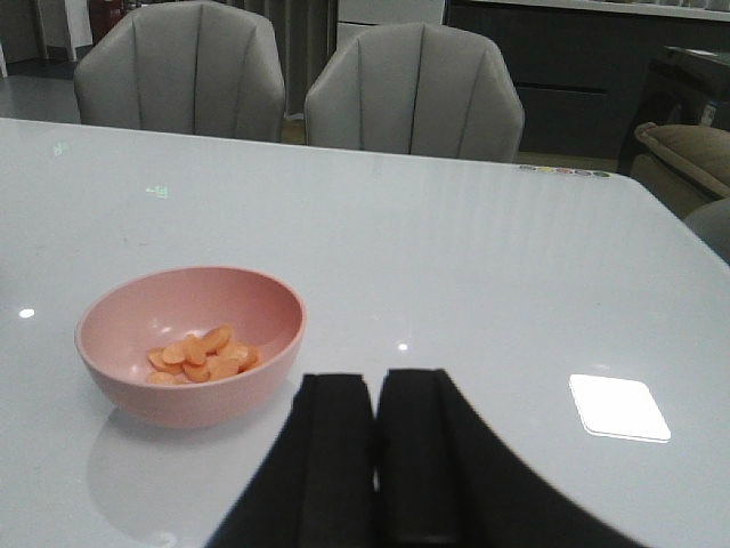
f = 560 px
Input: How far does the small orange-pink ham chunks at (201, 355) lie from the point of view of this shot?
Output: roughly 393 mm
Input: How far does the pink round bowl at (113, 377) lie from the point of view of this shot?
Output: roughly 298 mm
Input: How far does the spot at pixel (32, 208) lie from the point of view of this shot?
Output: roughly 635 mm
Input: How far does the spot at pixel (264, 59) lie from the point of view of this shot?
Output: roughly 1278 mm
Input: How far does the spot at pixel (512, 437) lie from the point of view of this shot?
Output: roughly 359 mm
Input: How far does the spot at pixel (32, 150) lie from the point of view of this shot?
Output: roughly 821 mm
